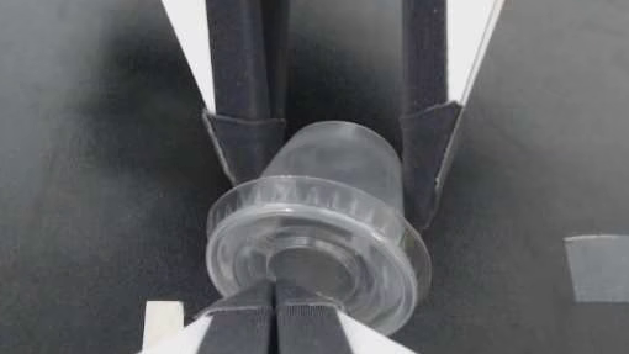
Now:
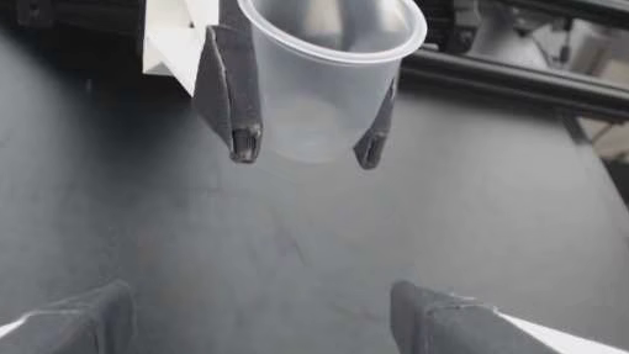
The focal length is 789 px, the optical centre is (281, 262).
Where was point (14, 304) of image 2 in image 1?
[89, 30]
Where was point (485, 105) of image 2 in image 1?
out of view
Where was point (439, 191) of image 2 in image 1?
out of view
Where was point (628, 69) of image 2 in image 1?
out of view
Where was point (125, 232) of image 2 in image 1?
out of view
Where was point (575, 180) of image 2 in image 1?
out of view
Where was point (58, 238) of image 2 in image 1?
out of view
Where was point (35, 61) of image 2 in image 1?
out of view
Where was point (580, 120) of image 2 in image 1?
out of view
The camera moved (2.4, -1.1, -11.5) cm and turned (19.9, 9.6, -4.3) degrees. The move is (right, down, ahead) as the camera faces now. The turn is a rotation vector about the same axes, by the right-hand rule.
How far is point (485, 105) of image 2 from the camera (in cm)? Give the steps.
Same point in image 1: out of view, so can't triangulate
Depth ≈ 54.6 cm
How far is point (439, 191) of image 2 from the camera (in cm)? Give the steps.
Same point in image 1: out of view, so can't triangulate
Depth ≈ 45.8 cm
